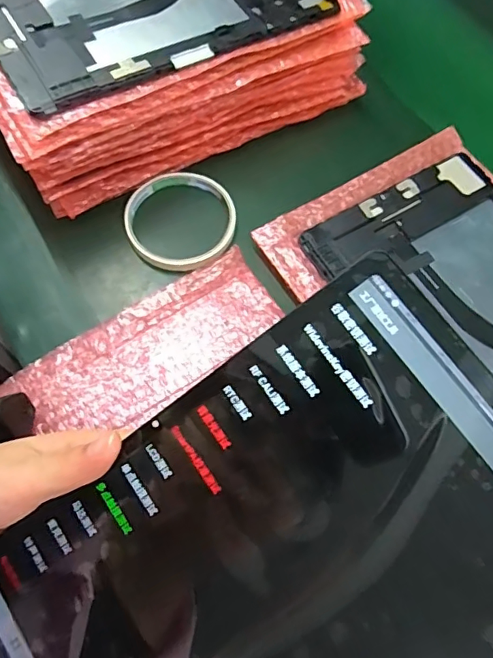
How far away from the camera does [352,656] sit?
0.677ft

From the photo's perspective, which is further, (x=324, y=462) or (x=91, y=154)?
(x=91, y=154)

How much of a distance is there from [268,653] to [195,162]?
1.108 feet

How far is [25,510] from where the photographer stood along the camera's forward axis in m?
0.229

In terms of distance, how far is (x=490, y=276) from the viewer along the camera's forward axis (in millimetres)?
375

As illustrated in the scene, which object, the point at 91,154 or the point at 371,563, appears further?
the point at 91,154

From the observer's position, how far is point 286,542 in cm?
21.2

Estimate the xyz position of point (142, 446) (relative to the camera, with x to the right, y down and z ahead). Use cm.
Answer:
(-4.8, 5.3, 22.8)

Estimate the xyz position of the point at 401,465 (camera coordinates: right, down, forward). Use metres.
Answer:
(0.061, 0.054, 0.209)

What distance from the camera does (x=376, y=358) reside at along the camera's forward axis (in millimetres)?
215

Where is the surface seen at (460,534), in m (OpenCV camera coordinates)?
(0.082, 0.080, 0.204)

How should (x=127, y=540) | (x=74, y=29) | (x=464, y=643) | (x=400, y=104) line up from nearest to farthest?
(x=464, y=643)
(x=127, y=540)
(x=74, y=29)
(x=400, y=104)

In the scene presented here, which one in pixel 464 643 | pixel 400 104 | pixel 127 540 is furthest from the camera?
pixel 400 104

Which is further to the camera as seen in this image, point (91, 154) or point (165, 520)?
point (91, 154)

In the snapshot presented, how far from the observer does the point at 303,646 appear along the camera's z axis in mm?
210

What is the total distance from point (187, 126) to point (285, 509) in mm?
289

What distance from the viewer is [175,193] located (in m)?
0.403

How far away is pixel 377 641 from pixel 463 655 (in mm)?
31

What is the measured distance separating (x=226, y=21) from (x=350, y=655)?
0.390 metres

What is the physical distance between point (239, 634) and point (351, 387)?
4.43 inches

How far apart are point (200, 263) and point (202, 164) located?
98 millimetres

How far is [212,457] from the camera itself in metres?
0.223

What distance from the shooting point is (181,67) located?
341mm
